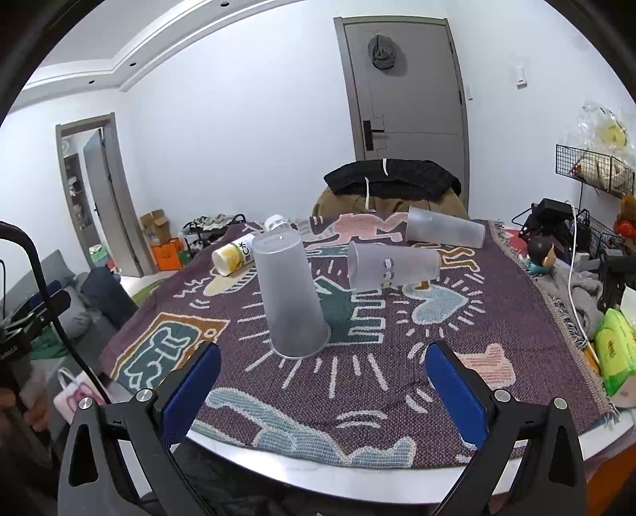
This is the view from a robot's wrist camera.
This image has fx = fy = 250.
Is the frosted cup over 3 cm wide?
A: No
B: Yes
B
in this photo, which way does the frosted cup have to slide to end up at the patterned cloth at column 398, row 357: right or left?
A: left
B: right
B
